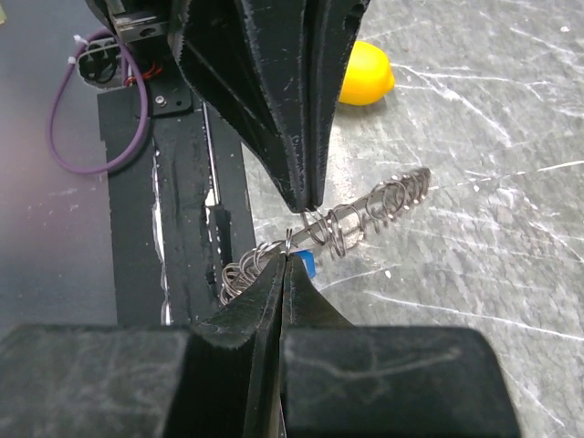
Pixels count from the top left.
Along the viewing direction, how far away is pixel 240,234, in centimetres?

39.7 cm.

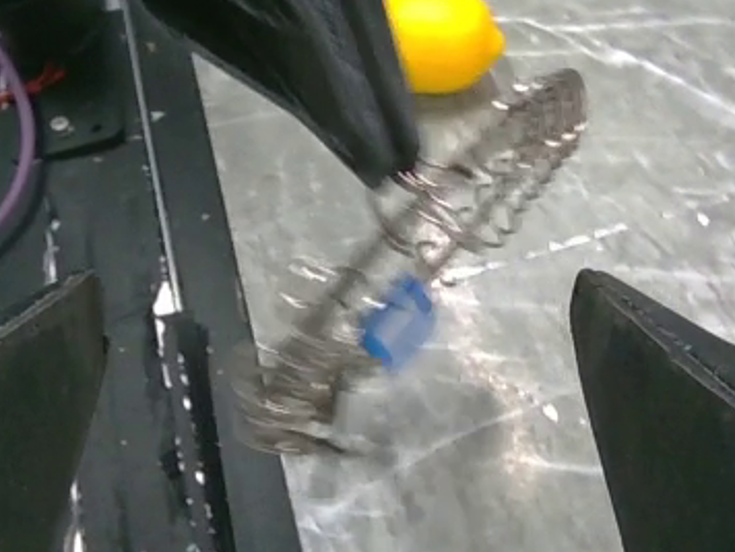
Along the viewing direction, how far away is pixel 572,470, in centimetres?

39.6 cm.

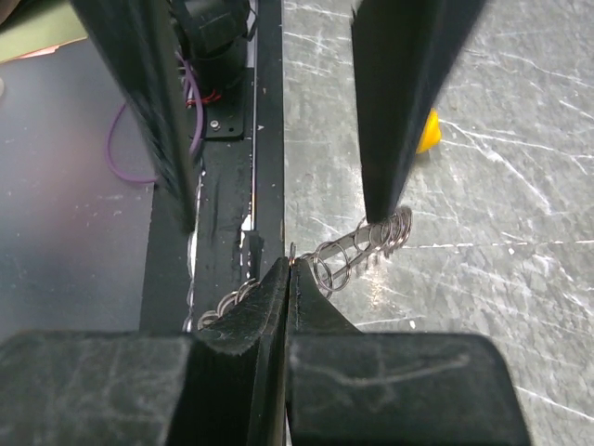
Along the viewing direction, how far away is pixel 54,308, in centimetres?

39.2 cm.

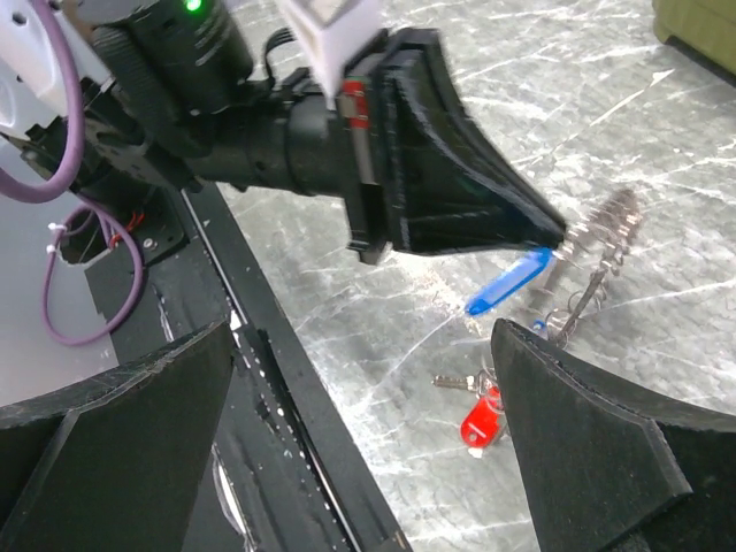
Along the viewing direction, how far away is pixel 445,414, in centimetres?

33.4 cm.

